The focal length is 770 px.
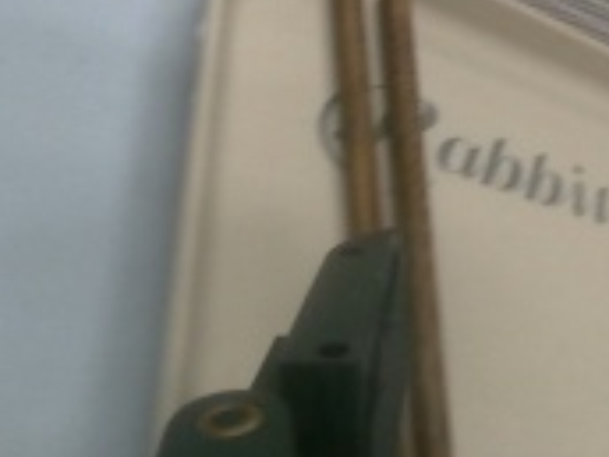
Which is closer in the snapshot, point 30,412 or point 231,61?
point 30,412

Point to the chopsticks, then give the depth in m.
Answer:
(405,125), 0.172 m

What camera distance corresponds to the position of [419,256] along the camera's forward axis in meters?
0.156

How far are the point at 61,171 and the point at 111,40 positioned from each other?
0.107ft

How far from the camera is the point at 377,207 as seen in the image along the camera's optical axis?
0.158 meters

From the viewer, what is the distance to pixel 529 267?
17.4 cm

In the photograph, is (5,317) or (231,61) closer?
(5,317)

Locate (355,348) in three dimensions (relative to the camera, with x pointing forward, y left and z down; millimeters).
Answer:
(74, -5, 12)

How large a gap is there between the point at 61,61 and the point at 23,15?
0.037ft

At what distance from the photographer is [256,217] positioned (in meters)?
0.148

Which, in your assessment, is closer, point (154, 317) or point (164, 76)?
point (154, 317)

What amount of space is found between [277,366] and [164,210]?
0.237 ft

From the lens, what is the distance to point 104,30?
0.517ft

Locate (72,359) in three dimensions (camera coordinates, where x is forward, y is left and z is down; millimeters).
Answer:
(123, 34, 20)

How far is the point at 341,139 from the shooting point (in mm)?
167

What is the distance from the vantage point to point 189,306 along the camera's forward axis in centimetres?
12.6

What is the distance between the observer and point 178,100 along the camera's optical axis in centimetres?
15.6
